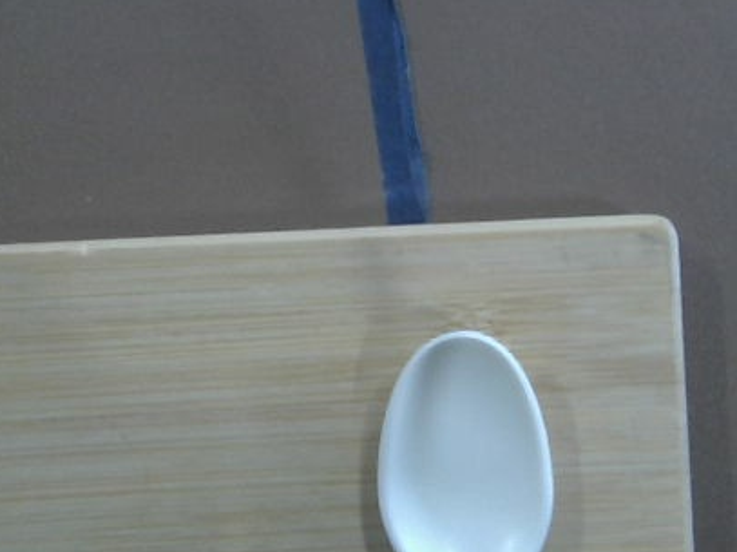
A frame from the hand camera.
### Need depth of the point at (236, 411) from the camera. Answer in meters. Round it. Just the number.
0.18

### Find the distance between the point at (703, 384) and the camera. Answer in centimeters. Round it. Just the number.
19

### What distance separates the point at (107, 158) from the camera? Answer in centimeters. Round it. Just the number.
18

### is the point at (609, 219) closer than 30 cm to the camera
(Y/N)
Y

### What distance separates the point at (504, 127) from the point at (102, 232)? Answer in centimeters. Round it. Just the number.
9

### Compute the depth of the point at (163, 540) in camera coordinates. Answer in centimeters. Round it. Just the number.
18

